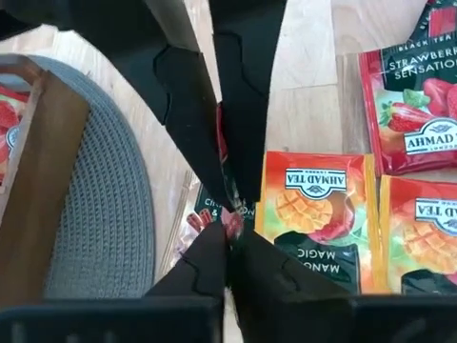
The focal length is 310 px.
Once the picture is rotated 180 degrees, which would have the smaller top-origin y pixel value, the orange-yellow tea sachet at x=316, y=220 or the red strawberry tea sachet at x=428, y=76? Answer in JSON. Answer: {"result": "the orange-yellow tea sachet"}
Measuring sideways from the orange-yellow tea sachet at x=316, y=220, which edge of the frame, right or left, could a ruler reach in the shortest distance? Answer in JSON. Answer: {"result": "right"}
Interpolating halfway from the red strawberry tea sachet at x=428, y=76 toward the orange-yellow tea sachet at x=316, y=220, is the new point to the right or left of where you started? Answer in JSON. Answer: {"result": "left"}
Which side edge of the image is the red strawberry tea sachet at x=428, y=76 not close to, right or left? Answer in JSON. Answer: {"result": "left"}
Suppose you tipped the photo onto its side so its top edge faced right. Which of the orange-yellow tea sachet at x=316, y=220 or the red strawberry tea sachet at x=428, y=76 would sit nearer the left edge? Answer in JSON. Answer: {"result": "the orange-yellow tea sachet"}
